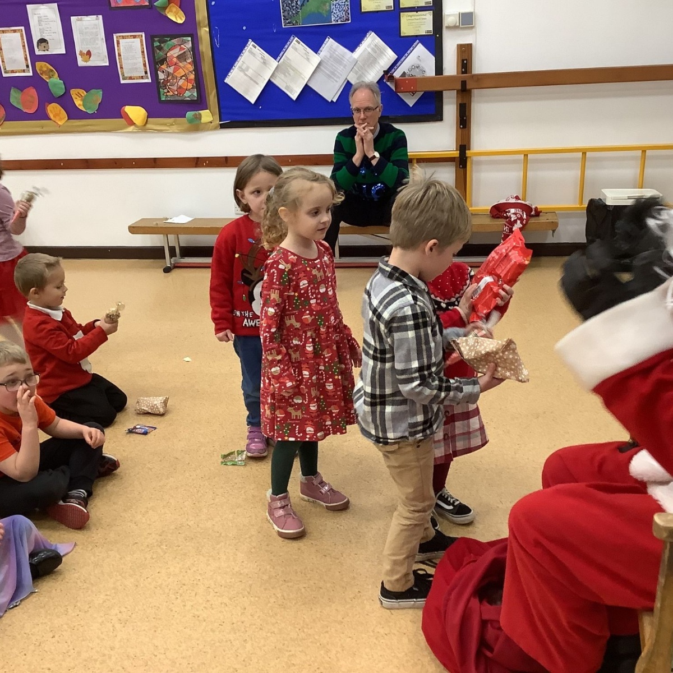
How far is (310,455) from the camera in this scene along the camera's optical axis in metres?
2.16

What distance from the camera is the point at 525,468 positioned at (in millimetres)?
2283

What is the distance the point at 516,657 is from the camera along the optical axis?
138 centimetres

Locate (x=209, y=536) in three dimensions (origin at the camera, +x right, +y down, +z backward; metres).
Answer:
(-0.40, 0.63, -2.04)

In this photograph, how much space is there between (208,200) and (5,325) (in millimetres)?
2003

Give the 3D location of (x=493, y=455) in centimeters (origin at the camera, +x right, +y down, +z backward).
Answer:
(57, 43, -237)

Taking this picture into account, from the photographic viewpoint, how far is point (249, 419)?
99.4 inches

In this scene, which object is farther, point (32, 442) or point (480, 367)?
point (32, 442)

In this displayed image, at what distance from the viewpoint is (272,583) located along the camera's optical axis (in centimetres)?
184

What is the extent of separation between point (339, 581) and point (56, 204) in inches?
164

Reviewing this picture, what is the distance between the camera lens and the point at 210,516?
7.01 feet

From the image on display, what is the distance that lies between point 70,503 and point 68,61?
11.9 feet

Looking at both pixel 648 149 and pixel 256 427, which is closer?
pixel 256 427

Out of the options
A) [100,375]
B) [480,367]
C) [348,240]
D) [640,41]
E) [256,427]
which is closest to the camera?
[480,367]

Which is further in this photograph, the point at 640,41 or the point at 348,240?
the point at 348,240

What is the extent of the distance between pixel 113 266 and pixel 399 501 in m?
3.64

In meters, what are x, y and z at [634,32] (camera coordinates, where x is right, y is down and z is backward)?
(1.80, -1.83, -3.94)

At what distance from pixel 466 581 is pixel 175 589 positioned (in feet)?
2.68

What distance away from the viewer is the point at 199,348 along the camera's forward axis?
3428 millimetres

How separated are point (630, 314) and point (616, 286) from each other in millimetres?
74

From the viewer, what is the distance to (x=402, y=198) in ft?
4.88

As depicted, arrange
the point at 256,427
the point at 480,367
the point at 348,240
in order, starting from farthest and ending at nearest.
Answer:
the point at 348,240 → the point at 256,427 → the point at 480,367

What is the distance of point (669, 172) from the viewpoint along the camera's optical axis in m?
4.18
